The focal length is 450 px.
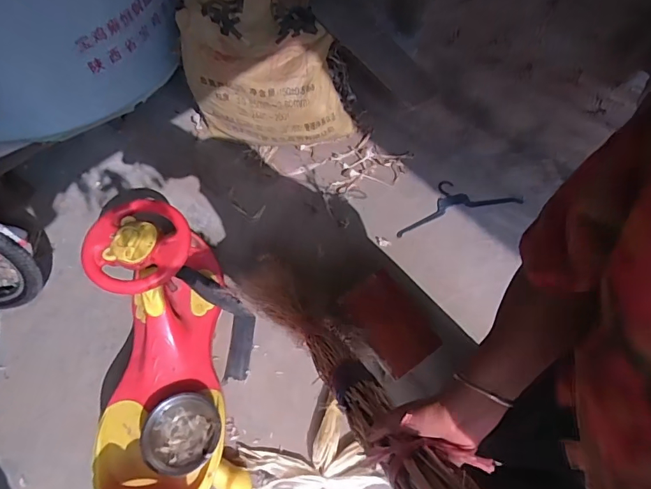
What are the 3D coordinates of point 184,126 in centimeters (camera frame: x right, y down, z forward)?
(-55.4, -46.8, 183.0)

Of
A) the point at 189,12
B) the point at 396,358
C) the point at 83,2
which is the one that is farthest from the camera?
the point at 189,12

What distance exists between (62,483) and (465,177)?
1517mm

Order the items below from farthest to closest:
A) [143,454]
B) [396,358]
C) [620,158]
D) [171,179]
1. [171,179]
2. [396,358]
3. [143,454]
4. [620,158]

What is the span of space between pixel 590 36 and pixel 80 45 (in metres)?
1.54

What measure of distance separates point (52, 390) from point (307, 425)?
29.04 inches

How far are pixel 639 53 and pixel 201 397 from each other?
1.50 metres

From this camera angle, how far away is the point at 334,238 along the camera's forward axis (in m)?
1.53

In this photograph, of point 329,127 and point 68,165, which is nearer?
point 329,127

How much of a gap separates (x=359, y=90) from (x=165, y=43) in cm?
75.1

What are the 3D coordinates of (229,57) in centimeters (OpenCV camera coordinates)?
(-32.4, -63.7, 157.0)

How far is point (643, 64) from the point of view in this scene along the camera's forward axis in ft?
4.21

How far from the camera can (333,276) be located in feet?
4.93

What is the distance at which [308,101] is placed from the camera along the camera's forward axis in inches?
61.73

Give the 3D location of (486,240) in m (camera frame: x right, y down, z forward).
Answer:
(0.545, -0.012, 1.506)

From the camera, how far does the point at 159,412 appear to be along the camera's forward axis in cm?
103.8

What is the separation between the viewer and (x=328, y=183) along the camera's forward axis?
64.45 inches

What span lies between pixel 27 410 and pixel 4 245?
46.3cm

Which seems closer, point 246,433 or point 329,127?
point 246,433

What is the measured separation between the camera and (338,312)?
1179 mm

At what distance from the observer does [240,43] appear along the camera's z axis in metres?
1.58

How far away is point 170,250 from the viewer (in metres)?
1.03

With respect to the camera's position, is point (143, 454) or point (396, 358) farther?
point (396, 358)
